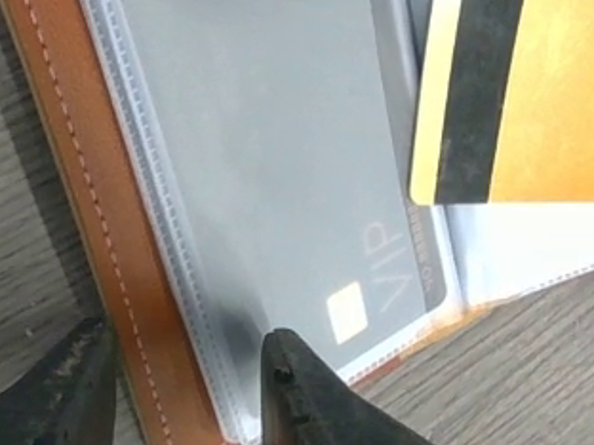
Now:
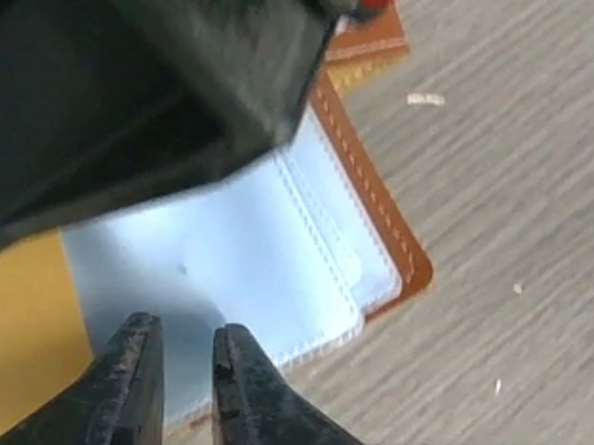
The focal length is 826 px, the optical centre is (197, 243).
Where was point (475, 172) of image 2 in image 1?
out of view
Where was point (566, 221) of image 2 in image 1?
out of view
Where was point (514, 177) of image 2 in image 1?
out of view
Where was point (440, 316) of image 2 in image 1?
out of view
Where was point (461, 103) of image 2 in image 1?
out of view
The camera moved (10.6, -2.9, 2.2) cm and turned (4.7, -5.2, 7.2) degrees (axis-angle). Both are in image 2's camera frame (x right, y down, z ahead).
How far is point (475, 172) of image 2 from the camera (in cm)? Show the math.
Same point in image 1: out of view, so can't triangulate
Estimated depth ≈ 18.6 cm
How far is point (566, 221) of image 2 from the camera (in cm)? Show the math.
Same point in image 1: out of view, so can't triangulate
Estimated depth ≈ 19.8 cm
